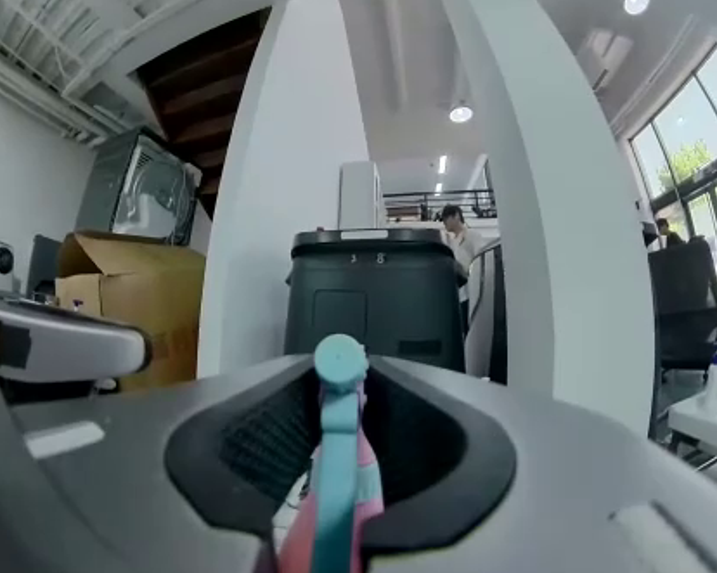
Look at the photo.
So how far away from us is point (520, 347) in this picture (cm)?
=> About 50.1cm from the camera.
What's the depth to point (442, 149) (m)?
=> The camera is 5.794m from point (442, 149).
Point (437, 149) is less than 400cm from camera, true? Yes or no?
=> No.
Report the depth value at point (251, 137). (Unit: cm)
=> 76.7cm, roughly.
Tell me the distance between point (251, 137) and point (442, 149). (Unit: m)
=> About 6.308m, straight-line.
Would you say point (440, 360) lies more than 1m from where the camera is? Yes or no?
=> No.
